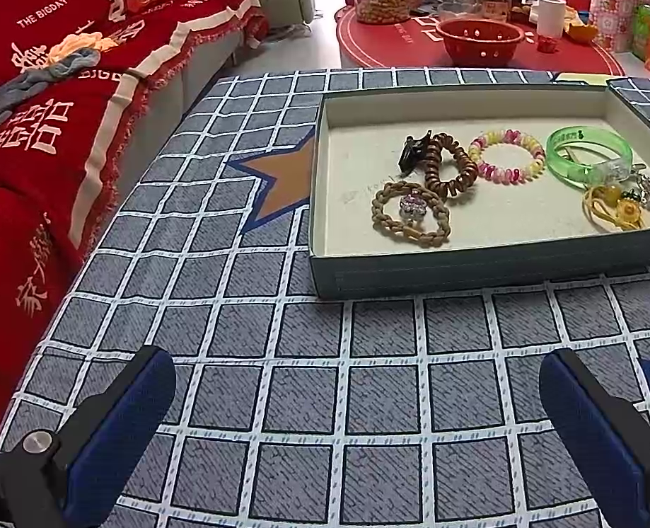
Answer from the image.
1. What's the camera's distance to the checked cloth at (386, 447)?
0.18 m.
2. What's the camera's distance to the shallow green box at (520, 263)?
0.22 m.
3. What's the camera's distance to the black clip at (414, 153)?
0.32 m.
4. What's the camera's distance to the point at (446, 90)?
0.36 m.
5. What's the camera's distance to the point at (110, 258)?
0.30 m.
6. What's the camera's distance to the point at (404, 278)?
0.23 m.
